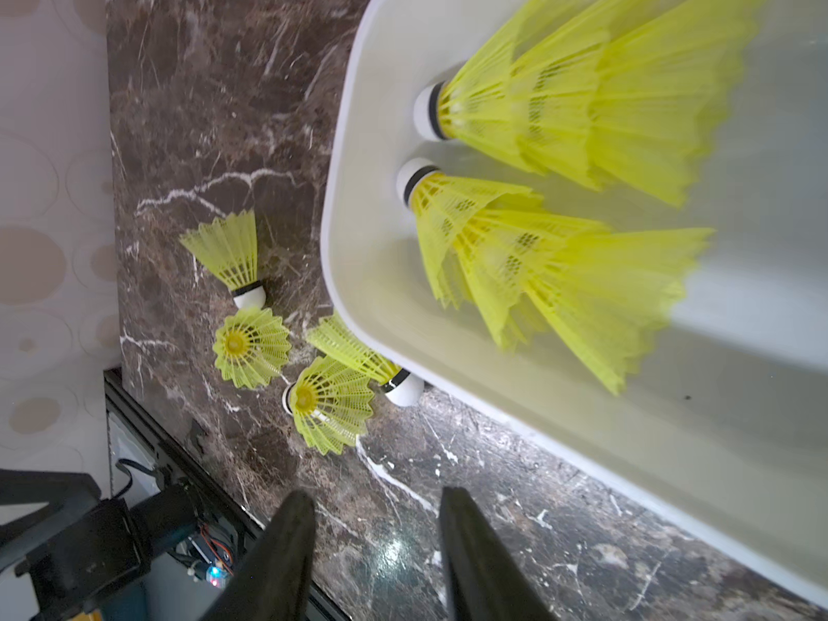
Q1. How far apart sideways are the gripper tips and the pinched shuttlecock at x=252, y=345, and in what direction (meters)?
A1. left by 0.11

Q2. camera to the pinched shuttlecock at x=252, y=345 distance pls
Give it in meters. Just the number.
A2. 0.30

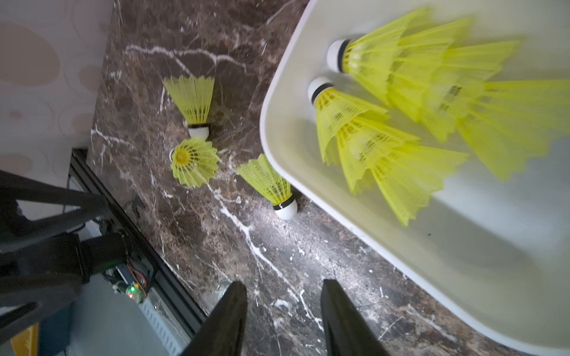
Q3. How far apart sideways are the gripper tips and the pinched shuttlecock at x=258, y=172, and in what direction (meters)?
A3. left by 0.03

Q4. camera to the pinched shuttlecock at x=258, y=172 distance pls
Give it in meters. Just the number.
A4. 0.20

